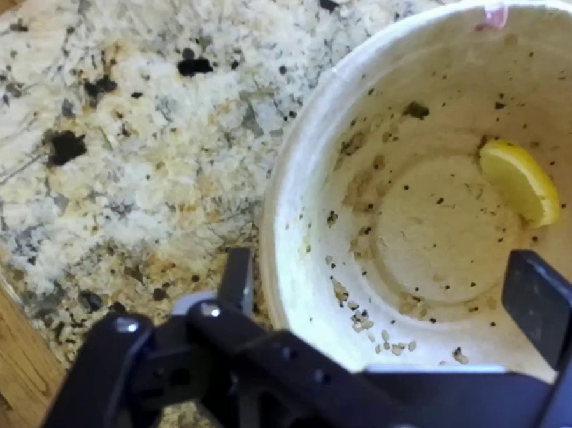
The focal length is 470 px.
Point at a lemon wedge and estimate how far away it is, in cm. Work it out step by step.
Position in the image: (520, 182)
Opposite edges: (486, 142), (554, 222)
Size in the image = √((554 - 486)² + (222 - 142)²) = 105 px
True size ≈ 5.5 cm
Distance from the camera = focal length · true size / size in the image = 470 · 5.5 / 105 = 24.6 cm
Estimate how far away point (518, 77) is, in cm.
22.2
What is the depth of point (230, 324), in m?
0.110
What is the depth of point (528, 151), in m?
0.248
